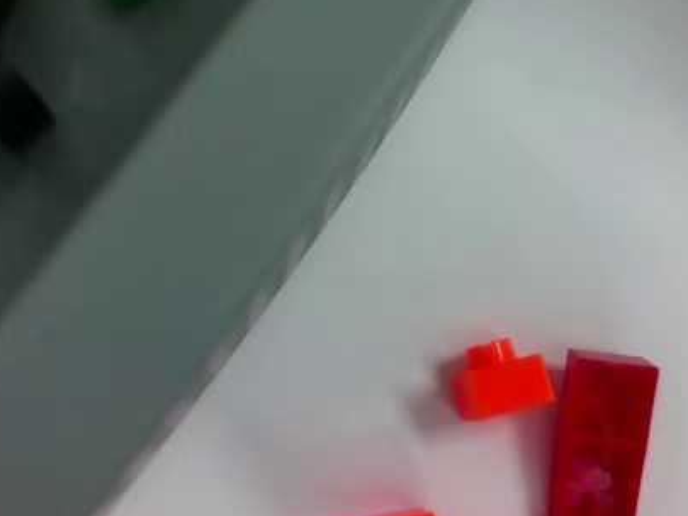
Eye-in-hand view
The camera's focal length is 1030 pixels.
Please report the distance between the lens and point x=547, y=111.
About 22.3 cm.
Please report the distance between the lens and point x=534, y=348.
About 21.6 cm.
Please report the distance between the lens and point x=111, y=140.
About 21.2 cm.
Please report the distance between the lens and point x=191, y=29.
About 21.7 cm.
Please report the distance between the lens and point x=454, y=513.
About 21.0 cm.
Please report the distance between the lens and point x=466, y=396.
About 20.4 cm.
